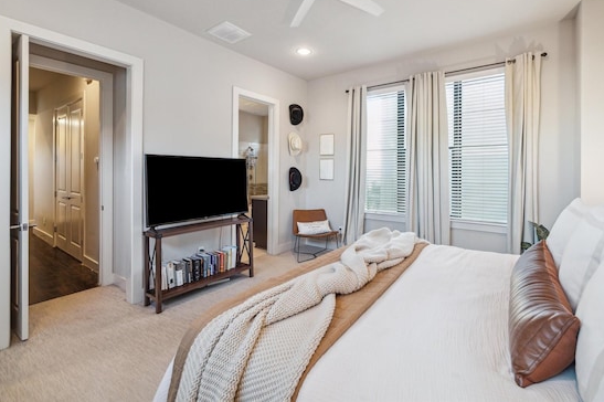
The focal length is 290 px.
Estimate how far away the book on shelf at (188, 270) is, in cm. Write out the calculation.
Endpoints: (187, 257), (189, 283)
True size ≈ 25.6 cm
Size in pixels = √((189 - 187)² + (283 - 257)²) = 26 px
Distance = focal length · true size / size in pixels = 290 · 25.6 / 26 = 285.5 cm
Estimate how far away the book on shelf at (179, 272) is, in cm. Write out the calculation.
Endpoints: (178, 260), (180, 286)
True size ≈ 25.3 cm
Size in pixels = √((180 - 178)² + (286 - 260)²) = 26 px
Distance = focal length · true size / size in pixels = 290 · 25.3 / 26 = 282.2 cm
